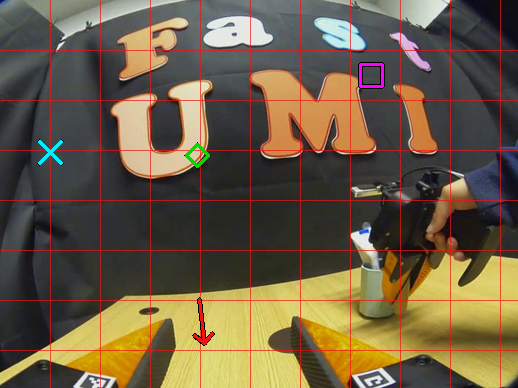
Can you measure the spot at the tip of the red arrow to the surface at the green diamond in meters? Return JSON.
{"estimate_m": 0.510}
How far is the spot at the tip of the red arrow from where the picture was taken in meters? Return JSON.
{"estimate_m": 0.326}
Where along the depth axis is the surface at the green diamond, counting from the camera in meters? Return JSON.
{"estimate_m": 0.618}
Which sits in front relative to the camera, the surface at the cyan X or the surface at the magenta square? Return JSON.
{"estimate": "surface at the cyan X"}
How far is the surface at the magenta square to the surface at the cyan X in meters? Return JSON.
{"estimate_m": 1.103}
